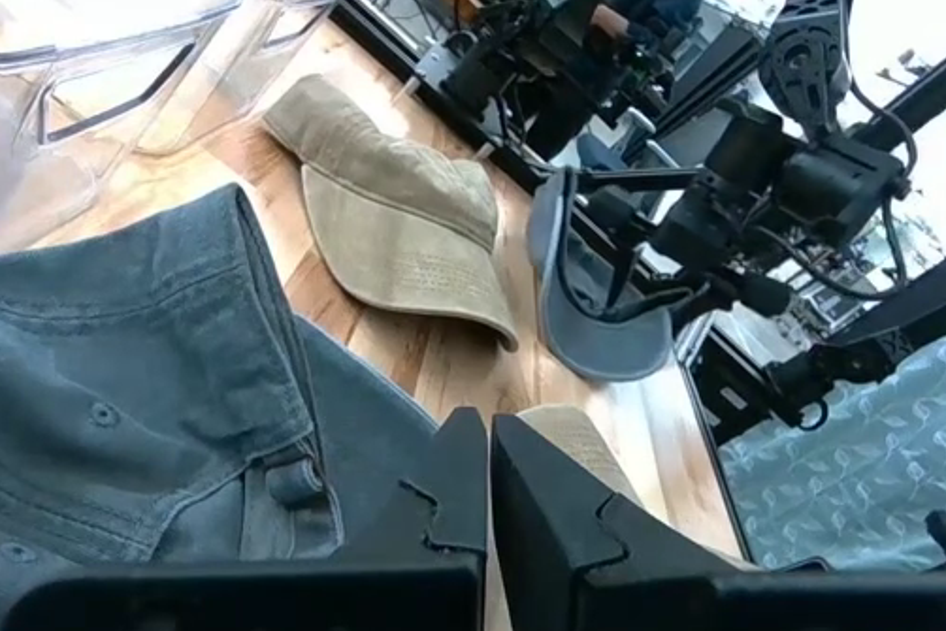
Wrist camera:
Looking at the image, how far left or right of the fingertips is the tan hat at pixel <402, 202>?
1.8 inches left or so.
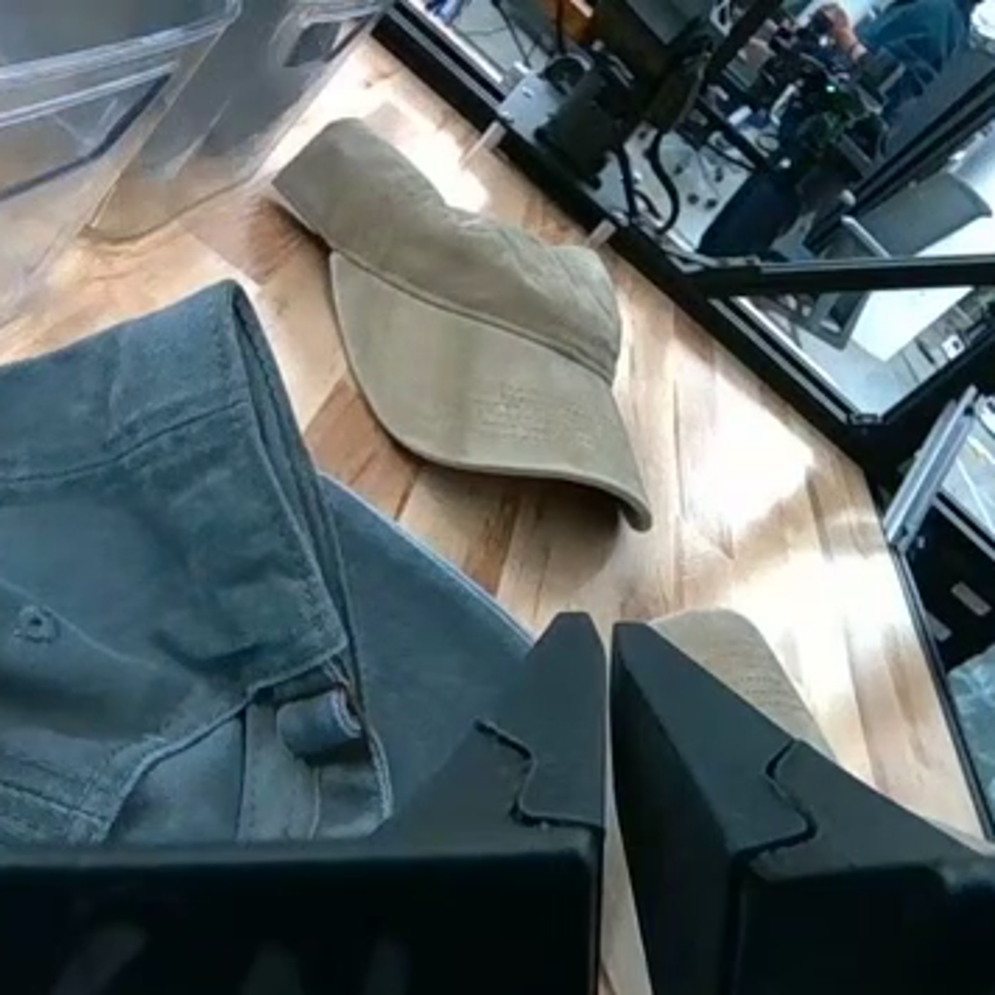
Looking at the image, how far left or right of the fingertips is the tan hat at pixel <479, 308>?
1.8 inches left or so.
